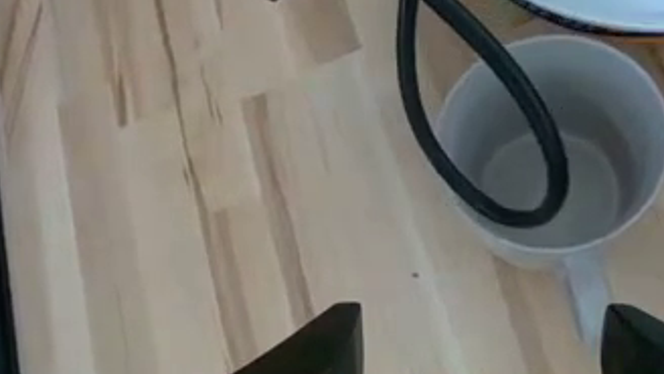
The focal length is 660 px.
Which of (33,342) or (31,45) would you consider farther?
(31,45)

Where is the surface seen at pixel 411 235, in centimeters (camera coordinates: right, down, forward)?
(4.9, 2.9, 39.1)

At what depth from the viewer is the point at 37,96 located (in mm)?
507

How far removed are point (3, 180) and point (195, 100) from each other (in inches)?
6.01

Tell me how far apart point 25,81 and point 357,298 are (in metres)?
0.308

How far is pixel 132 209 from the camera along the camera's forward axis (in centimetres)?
45.3

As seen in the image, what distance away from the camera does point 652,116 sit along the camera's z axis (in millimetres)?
287

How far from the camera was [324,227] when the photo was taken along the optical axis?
0.409 meters

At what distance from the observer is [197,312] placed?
41.6 centimetres

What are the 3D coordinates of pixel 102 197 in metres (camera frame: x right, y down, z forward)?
(-0.154, 0.008, 0.463)

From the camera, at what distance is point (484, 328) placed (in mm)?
361

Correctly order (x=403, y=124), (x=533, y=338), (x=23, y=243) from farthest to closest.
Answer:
(x=23, y=243) > (x=403, y=124) > (x=533, y=338)

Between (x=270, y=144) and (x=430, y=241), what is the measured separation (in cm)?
12.7

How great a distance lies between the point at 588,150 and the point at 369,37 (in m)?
0.163

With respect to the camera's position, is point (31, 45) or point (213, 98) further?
point (31, 45)

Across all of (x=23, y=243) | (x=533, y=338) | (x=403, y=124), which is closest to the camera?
(x=533, y=338)

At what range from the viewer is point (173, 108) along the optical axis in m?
0.469

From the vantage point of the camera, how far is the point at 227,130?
17.77 inches

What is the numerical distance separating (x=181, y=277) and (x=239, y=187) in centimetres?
6.9

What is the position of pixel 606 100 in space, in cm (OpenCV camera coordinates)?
(13.9, -4.4, 32.1)

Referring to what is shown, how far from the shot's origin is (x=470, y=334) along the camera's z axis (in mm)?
363

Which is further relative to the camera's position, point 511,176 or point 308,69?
point 308,69
